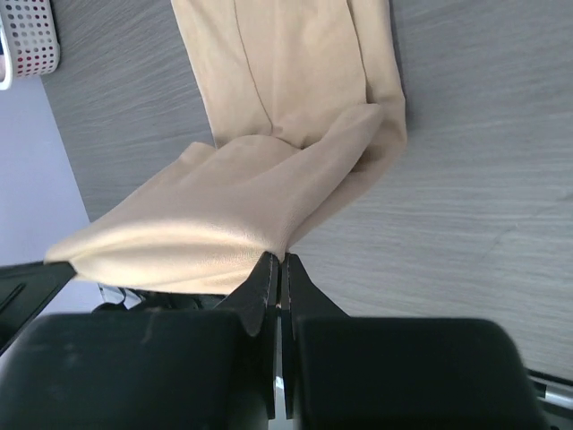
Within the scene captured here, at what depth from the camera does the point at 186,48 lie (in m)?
0.394

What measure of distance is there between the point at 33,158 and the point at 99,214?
0.619 ft

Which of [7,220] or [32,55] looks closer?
[32,55]

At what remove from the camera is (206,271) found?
171mm

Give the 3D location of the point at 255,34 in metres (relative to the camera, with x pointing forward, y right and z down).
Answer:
(0.334, -0.031, -0.172)

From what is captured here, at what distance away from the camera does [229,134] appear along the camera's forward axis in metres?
0.395

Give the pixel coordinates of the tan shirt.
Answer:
(269, 197)

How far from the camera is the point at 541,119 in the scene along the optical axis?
8.93 inches

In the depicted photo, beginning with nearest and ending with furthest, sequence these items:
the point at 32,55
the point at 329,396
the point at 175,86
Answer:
the point at 329,396, the point at 175,86, the point at 32,55

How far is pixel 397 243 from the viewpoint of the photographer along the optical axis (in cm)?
32.0

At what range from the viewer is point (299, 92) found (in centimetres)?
32.0

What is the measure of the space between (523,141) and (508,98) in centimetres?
3.1

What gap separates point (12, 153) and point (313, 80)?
0.692 meters

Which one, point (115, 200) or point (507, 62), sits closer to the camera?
point (507, 62)

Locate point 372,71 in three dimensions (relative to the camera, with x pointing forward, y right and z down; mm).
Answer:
(275, 67, -113)

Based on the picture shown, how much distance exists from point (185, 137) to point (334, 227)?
0.234 meters

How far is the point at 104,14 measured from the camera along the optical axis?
475 millimetres

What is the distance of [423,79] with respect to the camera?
10.27 inches
